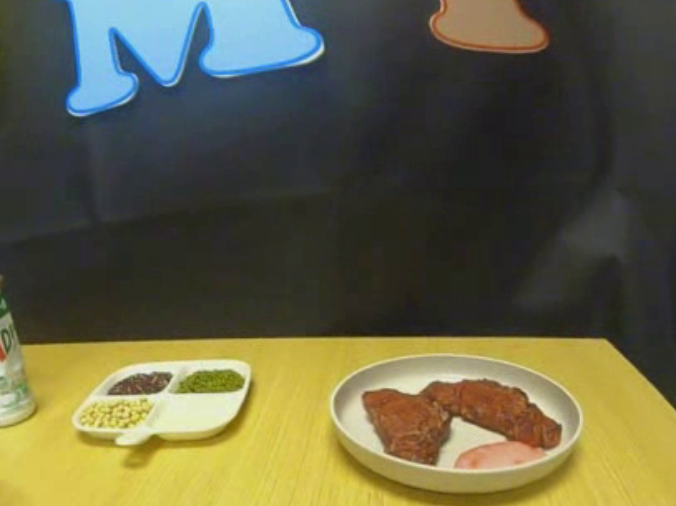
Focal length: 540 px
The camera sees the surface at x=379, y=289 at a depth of 68.2 centimeters.
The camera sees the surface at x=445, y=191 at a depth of 65.7 centimeters.
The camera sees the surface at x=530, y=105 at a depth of 63.1 centimeters.
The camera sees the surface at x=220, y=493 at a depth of 34.0 centimeters.
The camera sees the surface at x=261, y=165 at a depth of 66.0 centimeters.
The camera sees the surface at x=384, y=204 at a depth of 66.4 centimeters.
